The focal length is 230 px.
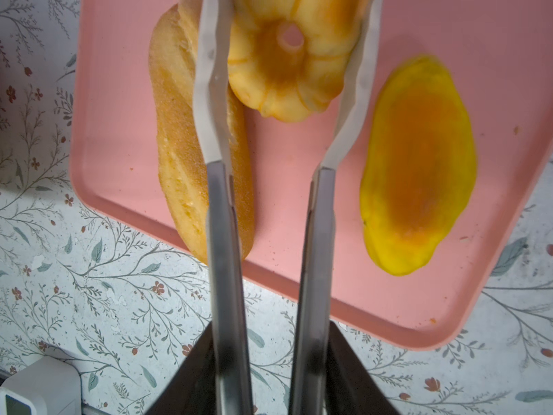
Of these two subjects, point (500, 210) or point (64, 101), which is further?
point (64, 101)

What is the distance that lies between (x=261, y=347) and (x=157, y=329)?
0.410 feet

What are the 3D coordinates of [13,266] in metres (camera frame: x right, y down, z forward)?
(-0.363, 0.076, 0.316)

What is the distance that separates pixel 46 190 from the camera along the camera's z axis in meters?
0.277

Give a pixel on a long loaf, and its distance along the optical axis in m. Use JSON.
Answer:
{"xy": [177, 144], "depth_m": 0.158}

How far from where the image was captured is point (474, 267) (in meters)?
0.169

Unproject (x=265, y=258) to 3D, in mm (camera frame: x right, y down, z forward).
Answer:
(-10, 44, 213)

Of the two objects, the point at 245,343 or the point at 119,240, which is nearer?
the point at 245,343

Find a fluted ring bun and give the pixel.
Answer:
(284, 65)

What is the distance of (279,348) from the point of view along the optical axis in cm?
22.8

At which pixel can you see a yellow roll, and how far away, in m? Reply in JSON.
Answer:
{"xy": [417, 165], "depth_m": 0.137}

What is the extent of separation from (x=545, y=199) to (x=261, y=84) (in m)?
0.200

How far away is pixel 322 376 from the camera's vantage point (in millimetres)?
73

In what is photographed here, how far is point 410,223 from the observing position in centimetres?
14.3

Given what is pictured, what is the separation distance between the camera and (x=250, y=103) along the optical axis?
5.44 inches

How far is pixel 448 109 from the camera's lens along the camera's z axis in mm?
127

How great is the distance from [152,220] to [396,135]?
0.754 ft

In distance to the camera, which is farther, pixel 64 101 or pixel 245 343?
pixel 64 101

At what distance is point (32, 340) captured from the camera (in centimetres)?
33.1

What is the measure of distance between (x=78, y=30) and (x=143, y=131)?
12.3 centimetres
